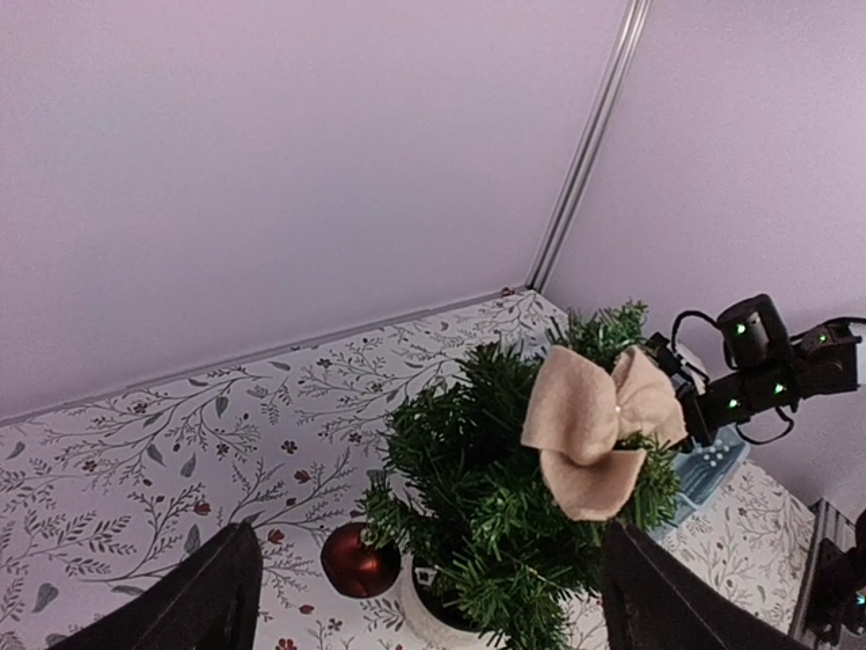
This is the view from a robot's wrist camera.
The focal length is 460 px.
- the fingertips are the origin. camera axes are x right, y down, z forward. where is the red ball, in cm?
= (-4.0, 9.0, 14.1)
